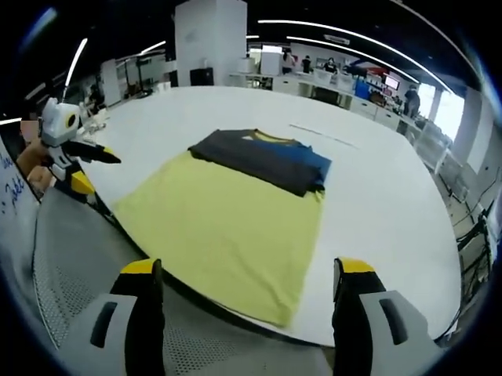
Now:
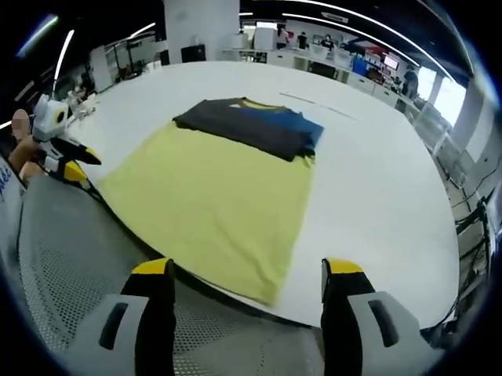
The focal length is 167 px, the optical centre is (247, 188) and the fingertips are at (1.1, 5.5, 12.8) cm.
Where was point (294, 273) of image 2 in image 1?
[307, 299]
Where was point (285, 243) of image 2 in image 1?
[298, 272]
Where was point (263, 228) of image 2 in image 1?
[278, 259]
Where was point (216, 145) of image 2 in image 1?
[231, 178]
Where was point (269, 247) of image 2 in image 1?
[283, 276]
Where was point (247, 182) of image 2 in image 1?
[262, 216]
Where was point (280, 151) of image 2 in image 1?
[292, 186]
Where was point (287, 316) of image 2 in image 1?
[300, 337]
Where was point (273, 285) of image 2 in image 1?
[287, 309]
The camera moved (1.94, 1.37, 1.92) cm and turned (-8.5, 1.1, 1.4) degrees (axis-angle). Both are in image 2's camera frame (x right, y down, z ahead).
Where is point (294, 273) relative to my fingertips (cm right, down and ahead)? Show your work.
Same point in image 1: (307, 299)
Lens distortion: too large to triangulate
Depth ≈ 17.0 cm
Right of the camera ≈ 5.4 cm
Down from the camera ≈ 9.9 cm
From the fingertips = (right, down, depth) - fingertips = (5.4, 9.9, 17.0) - (1.1, 5.5, 12.8) = (4.3, 4.4, 4.2) cm
Between the fingers? no
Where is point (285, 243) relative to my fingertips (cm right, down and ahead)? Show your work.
Same point in image 1: (298, 272)
Lens distortion: too large to triangulate
Depth ≈ 19.2 cm
Right of the camera ≈ 4.6 cm
Down from the camera ≈ 6.7 cm
From the fingertips = (right, down, depth) - fingertips = (4.6, 6.7, 19.2) - (1.1, 5.5, 12.8) = (3.5, 1.2, 6.4) cm
Between the fingers? no
